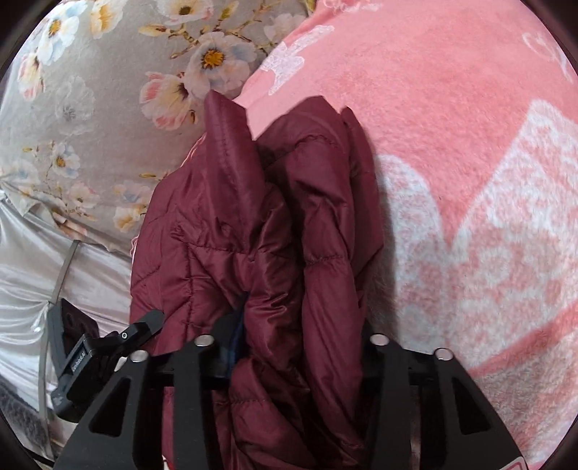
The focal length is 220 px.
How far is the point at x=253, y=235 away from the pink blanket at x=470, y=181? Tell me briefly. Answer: About 112 mm.
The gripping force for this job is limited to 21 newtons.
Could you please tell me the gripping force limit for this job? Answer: The gripping force limit is 21 newtons.
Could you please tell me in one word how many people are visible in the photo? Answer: Zero
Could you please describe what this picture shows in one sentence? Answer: A shiny maroon piece of fabric lies bunched up on a fuzzy pink and white cover, with flower-patterned fabric at the upper left.
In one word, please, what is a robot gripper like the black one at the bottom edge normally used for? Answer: Grasping
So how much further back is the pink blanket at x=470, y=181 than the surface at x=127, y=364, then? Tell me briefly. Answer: 24 mm more distance.
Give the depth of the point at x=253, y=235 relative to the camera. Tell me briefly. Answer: Estimated at 102 mm.
